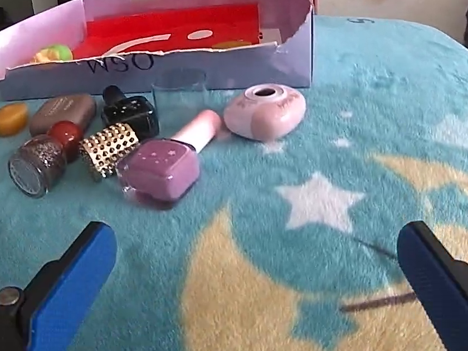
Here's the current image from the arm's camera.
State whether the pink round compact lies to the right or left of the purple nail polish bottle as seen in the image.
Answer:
right
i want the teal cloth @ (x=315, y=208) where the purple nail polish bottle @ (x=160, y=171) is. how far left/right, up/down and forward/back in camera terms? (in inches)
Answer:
left by 2.9 inches, up by 0.7 inches and back by 0.0 inches
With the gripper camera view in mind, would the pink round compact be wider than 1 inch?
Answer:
yep
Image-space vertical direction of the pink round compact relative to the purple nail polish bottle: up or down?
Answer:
up
